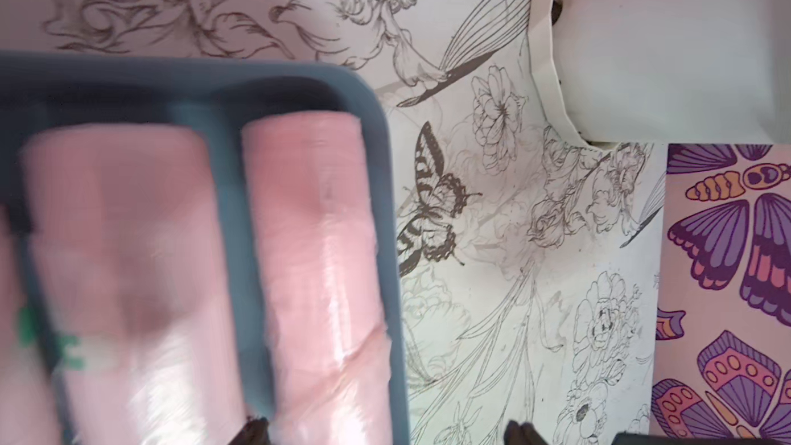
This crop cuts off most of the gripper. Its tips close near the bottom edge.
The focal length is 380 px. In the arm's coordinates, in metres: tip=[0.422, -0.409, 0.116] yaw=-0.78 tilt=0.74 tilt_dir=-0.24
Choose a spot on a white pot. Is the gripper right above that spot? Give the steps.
White pot: pixel (662, 41)
Where the gripper would land: (305, 369)
Error right in the picture ~ 0.190 m
Error up in the picture ~ 0.129 m
Picture right, in the arm's axes = (cos(yaw), sin(yaw)) = (cos(-0.78), sin(-0.78)) = (0.711, -0.703)
Picture up, in the arm's axes = (-sin(yaw), cos(yaw)) = (0.703, 0.711)
Move = error right * picture right + error up * picture up = 0.190 * (0.711, -0.703) + 0.129 * (0.703, 0.711) = (0.226, -0.042) m
Goal = tip + move = (0.422, -0.409) + (0.226, -0.042) = (0.648, -0.451) m
Length of the move = sqrt(0.226**2 + (-0.042)**2) = 0.230 m
Lined up (within 0.02 m)? 0.230 >= 0.02, so no
